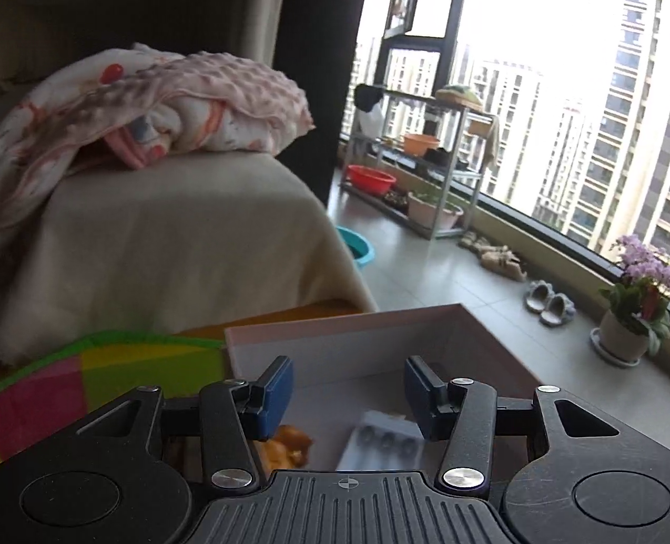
Prompt: Determine whether point (193,84) is positioned at a distance of less than 16 centimetres from the camera.
1) No
2) Yes
Response: 1)

Prompt: What's the z-distance of point (483,134) from the camera?
1) 408.1 centimetres
2) 196.8 centimetres
Response: 2)

Prompt: Report the depth value at point (599,223).
1) 179.0 centimetres
2) 95.5 centimetres
3) 335.7 centimetres
4) 50.9 centimetres
Response: 1)

Prompt: I'm wondering how far point (439,521) is from point (193,84).
1) 34.4 centimetres
2) 20.9 centimetres
3) 56.6 centimetres
4) 93.1 centimetres
Response: 1)

Prompt: What's the depth of point (257,304) in this frame?
1) 82.8 centimetres
2) 38.0 centimetres
Response: 2)

